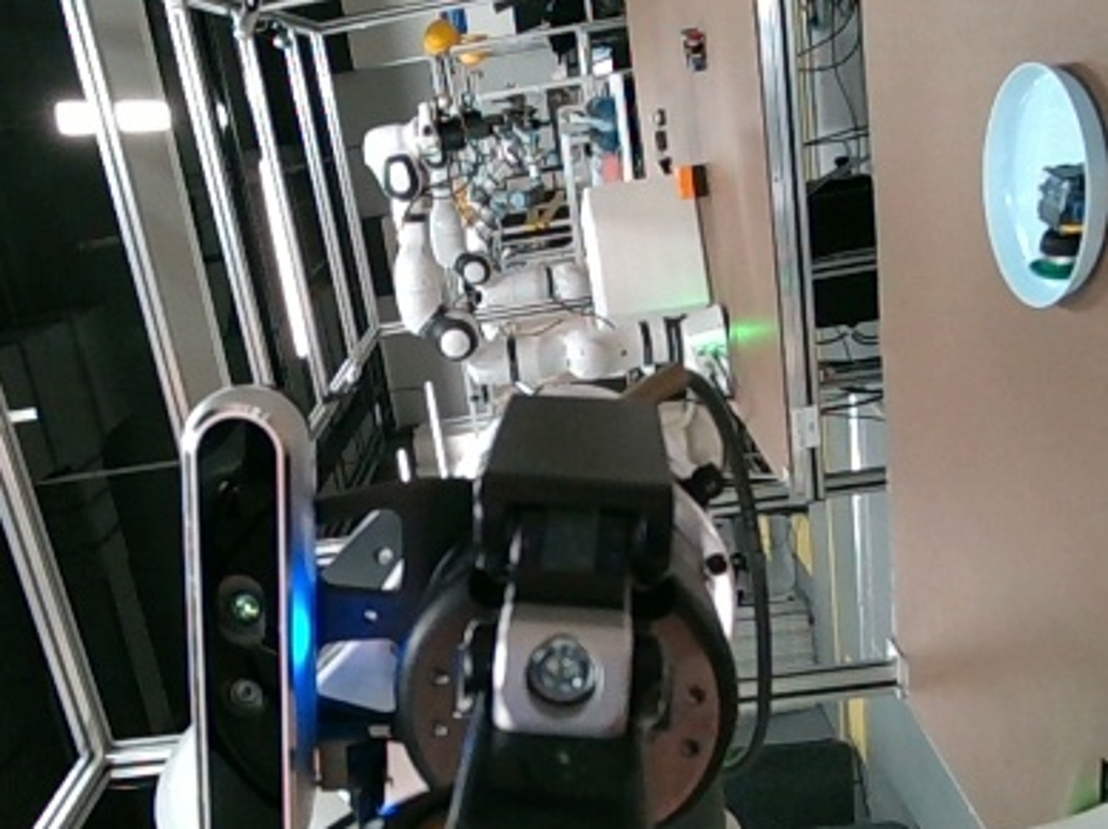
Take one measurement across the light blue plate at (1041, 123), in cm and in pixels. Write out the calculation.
Real span: about 17.7 cm
Edge pixels: (1046, 66), (1046, 306)
Span in pixels = 306 - 66 = 240 px
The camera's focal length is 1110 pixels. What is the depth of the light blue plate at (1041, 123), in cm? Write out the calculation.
Distance = focal length * real span / span in pixels = 1110 * 17.7 / 240 = 81.9 cm
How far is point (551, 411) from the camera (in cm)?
17.0
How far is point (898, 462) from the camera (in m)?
1.400
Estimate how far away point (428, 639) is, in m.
0.234
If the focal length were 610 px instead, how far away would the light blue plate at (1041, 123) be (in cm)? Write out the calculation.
Distance = focal length * real span / span in pixels = 610 * 17.7 / 240 = 45.0 cm
